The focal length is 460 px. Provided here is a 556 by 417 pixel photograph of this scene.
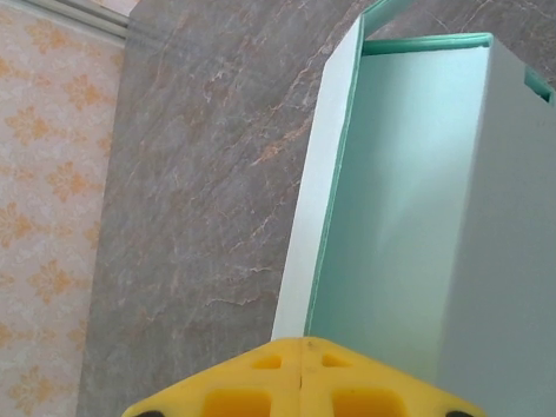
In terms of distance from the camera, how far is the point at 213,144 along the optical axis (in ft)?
1.328

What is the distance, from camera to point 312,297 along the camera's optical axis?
0.108 meters

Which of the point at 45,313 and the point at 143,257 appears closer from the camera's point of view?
the point at 143,257

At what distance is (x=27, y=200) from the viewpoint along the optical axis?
0.651 m

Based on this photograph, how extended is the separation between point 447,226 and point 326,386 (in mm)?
53

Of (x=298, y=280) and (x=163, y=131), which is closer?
(x=298, y=280)

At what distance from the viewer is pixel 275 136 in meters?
0.331

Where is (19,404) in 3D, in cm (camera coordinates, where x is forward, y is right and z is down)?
(61.8, -33.1, 25.1)

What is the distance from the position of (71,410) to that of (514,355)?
672 mm

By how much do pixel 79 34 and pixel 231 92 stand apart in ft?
1.489

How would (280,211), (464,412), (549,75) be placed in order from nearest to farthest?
(464,412) → (549,75) → (280,211)

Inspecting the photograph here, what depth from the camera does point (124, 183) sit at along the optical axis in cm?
57.9

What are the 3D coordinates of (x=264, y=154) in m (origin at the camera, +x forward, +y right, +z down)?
(0.338, -0.010, -0.040)

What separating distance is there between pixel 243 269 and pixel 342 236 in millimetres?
226

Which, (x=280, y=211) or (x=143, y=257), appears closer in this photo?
(x=280, y=211)

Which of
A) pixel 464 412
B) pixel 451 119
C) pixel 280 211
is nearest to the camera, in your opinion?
pixel 464 412

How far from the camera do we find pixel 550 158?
130 millimetres

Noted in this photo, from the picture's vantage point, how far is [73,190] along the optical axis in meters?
0.688

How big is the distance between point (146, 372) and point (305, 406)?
41.4 centimetres

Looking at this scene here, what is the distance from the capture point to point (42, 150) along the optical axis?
669 millimetres

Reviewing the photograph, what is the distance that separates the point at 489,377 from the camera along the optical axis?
0.391 feet

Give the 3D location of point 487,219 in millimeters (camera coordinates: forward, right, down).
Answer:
(112, 52, 3)

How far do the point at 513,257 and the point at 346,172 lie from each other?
2.01 inches
